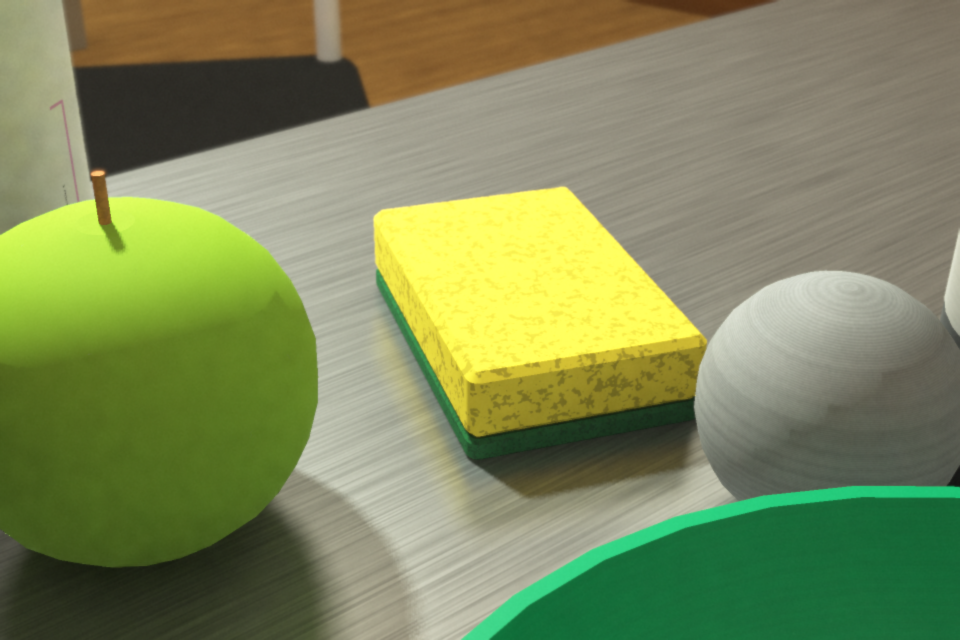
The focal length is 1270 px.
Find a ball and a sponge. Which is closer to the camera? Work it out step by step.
Ball: pixel (829, 389), depth ≈ 24.4 cm
Sponge: pixel (533, 322), depth ≈ 30.8 cm
Compare the depths: 24.4 < 30.8
Closer to the camera: ball
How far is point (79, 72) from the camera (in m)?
1.41
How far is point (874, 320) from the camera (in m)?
0.25
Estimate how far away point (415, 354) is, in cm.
33.6
